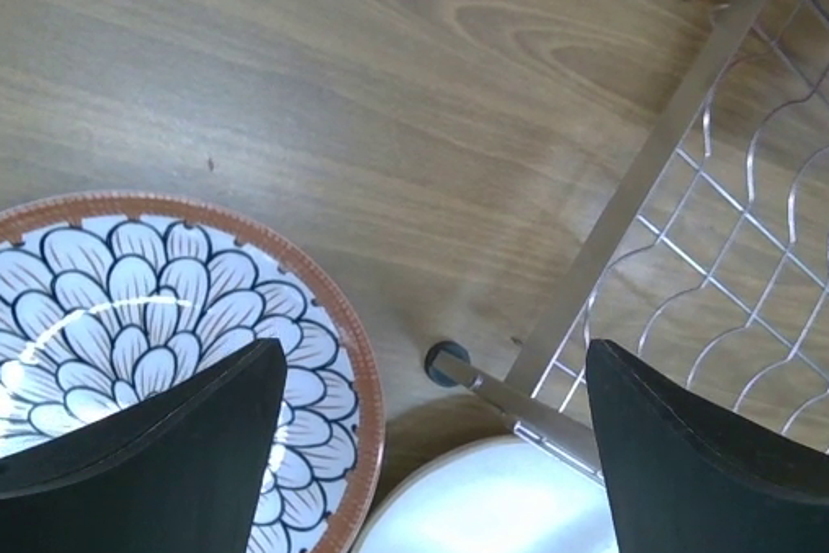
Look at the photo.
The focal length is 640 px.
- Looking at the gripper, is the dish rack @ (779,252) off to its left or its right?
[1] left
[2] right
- [2] right
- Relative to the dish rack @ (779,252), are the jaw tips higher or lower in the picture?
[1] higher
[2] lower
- [2] lower
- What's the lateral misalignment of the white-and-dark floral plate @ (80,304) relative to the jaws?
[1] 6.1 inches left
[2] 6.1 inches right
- [1] 6.1 inches left
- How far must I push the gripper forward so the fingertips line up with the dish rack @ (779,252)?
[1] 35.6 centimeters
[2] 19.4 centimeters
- [2] 19.4 centimeters
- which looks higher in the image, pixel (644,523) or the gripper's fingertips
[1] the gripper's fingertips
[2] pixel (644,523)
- [1] the gripper's fingertips
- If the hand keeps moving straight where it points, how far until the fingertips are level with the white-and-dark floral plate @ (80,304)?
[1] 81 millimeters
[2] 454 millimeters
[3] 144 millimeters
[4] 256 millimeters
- [1] 81 millimeters
